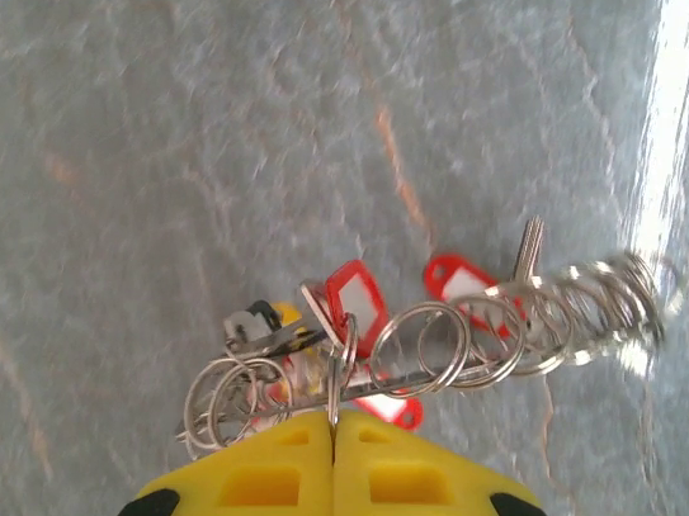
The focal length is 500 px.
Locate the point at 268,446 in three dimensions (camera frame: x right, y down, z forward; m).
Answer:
(-0.012, 0.029, 0.076)

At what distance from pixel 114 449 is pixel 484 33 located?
0.289 m

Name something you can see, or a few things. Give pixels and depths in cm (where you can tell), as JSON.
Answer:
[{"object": "small split ring", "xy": [339, 370]}, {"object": "yellow tag", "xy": [284, 317]}, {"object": "keyring", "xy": [561, 313]}, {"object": "red tag", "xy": [355, 301]}, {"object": "silvery key", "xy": [531, 247], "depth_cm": 21.9}]

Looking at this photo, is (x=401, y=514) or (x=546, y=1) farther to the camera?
(x=546, y=1)

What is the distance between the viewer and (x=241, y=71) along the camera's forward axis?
0.226 metres

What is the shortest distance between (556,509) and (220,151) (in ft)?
0.777

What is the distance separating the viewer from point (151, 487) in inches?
2.58

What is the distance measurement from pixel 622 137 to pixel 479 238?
0.229 feet

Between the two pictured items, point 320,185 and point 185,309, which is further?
point 185,309

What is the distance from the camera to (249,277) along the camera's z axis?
246mm

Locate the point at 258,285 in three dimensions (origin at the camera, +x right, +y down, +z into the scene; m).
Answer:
(-0.043, 0.014, 0.246)

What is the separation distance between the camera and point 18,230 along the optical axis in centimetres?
26.3

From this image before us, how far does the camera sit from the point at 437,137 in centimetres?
21.8

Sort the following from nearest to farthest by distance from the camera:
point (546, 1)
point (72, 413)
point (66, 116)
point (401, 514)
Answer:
1. point (401, 514)
2. point (546, 1)
3. point (66, 116)
4. point (72, 413)

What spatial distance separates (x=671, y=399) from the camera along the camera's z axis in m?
0.225

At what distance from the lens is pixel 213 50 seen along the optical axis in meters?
0.226

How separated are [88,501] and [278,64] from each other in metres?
0.275

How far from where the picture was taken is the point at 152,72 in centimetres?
23.3
